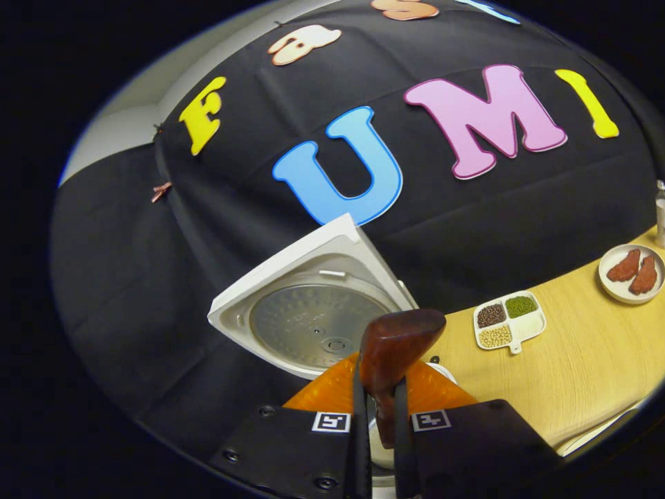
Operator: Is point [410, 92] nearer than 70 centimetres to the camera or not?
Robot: yes
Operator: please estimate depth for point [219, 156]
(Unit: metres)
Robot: 0.652 metres
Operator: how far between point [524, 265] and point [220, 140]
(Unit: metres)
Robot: 1.072 metres
